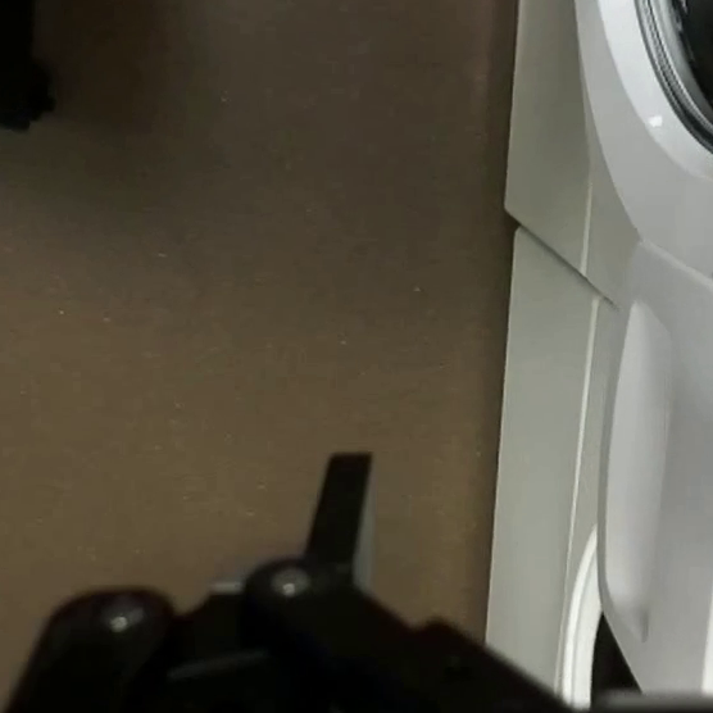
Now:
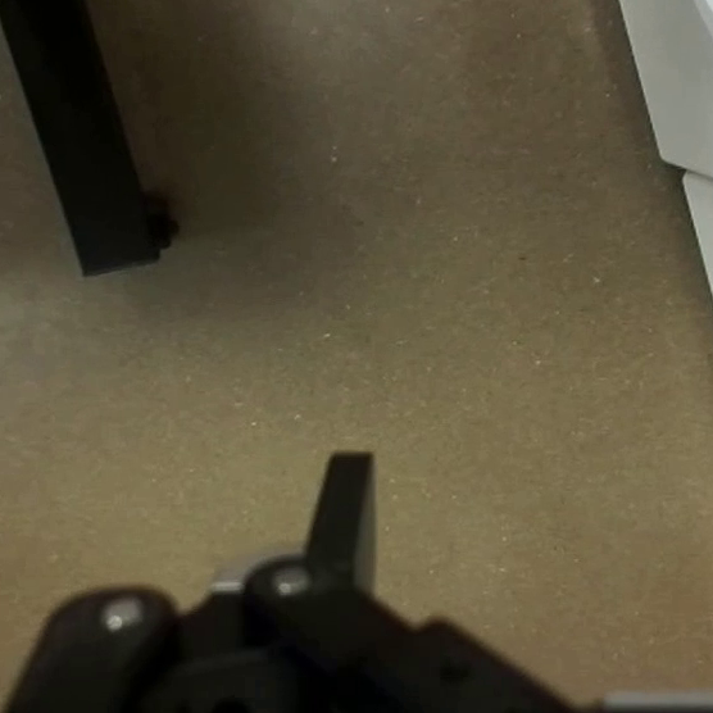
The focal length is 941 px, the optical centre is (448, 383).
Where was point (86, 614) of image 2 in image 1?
on the gripper
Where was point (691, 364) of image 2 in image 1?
[470, 386]
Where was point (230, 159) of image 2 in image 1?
[125, 62]
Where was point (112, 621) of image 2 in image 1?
on the gripper
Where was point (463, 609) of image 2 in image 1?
[202, 541]
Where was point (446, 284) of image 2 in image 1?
[287, 247]
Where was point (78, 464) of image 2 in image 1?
out of view
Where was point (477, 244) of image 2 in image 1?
[326, 222]
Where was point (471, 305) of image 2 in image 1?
[302, 273]
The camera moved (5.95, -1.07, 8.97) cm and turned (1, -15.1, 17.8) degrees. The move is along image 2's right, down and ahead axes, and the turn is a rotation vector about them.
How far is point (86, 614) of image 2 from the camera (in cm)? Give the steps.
Same point in image 1: it moves with the camera, so can't triangulate
Estimated depth ~ 10.5 cm
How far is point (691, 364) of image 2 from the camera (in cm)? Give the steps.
Same point in image 1: (470, 386)
Lens distortion: small
Corrected for the turn = (470, 386) rotated by (-1, 15.1, -17.8) degrees = (724, 356)
Parallax in x = 724 - 691 = 33 px
Pixels from centre = 724 - 448 = 276 px
Depth = (focal length * move right - pixels from centre * move ahead) / parallax = (941 * 5.95 - 276 * 8.97) / 33 = (5598.95 - 2475.72) / 33 = 3123.23 / 33 = 94.6 cm
